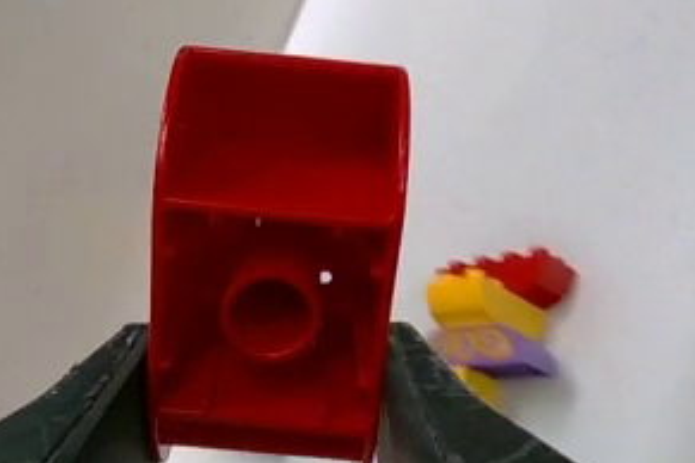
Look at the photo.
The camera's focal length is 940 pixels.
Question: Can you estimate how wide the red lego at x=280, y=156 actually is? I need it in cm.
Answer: 3.2 centimetres

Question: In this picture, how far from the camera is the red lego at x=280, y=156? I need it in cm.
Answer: 13.0 centimetres

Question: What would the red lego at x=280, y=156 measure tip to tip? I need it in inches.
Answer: 2.2 inches

